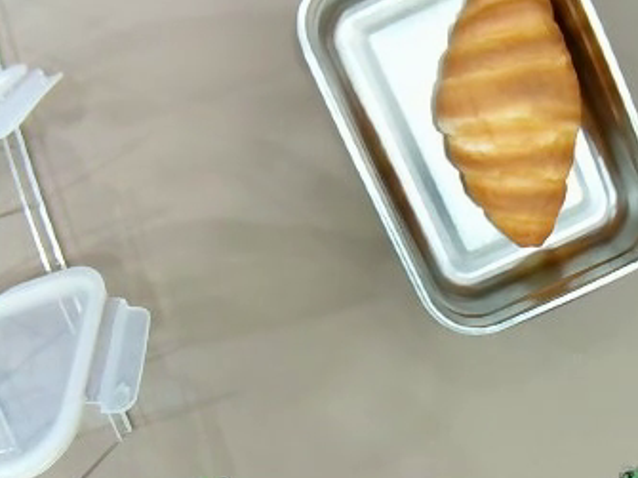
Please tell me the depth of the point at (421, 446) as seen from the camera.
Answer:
around 39.4 cm
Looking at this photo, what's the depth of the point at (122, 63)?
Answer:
around 37.1 cm
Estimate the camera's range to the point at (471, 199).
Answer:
around 34.2 cm
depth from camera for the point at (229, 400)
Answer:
around 40.3 cm
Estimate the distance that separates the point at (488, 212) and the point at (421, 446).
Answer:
around 15.1 cm
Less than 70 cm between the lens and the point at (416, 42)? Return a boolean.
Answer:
true
